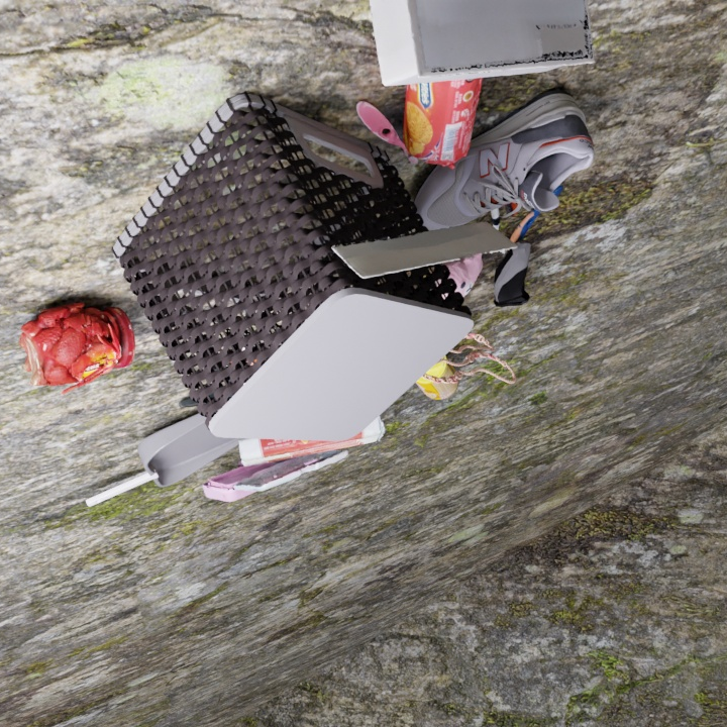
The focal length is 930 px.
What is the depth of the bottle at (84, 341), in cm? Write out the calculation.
Edge pixels: (19, 343), (135, 343)
Actual span parallel to the image plane ≈ 12.6 cm
Span in pixels = 135 - 19 = 116 px
Distance = focal length * actual span / span in pixels = 930 * 12.6 / 116 = 101.0 cm
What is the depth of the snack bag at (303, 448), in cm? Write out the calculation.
Edge pixels: (239, 454), (385, 430)
Actual span parallel to the image plane ≈ 23.1 cm
Span in pixels = sqrt((385 - 239)^2 + (454 - 430)^2) = 148 px
Distance = focal length * actual span / span in pixels = 930 * 23.1 / 148 = 145.2 cm
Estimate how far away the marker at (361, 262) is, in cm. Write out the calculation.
Edge pixels: (330, 248), (402, 271)
Actual span parallel to the image plane ≈ 9.7 cm
Span in pixels = sqrt((402 - 330)^2 + (271 - 248)^2) = 76 px
Distance = focal length * actual span / span in pixels = 930 * 9.7 / 76 = 118.7 cm
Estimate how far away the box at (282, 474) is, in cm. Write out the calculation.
Edge pixels: (208, 498), (344, 450)
Actual span parallel to the image plane ≈ 23.0 cm
Span in pixels = sqrt((344 - 208)^2 + (498 - 450)^2) = 144 px
Distance = focal length * actual span / span in pixels = 930 * 23.0 / 144 = 148.5 cm
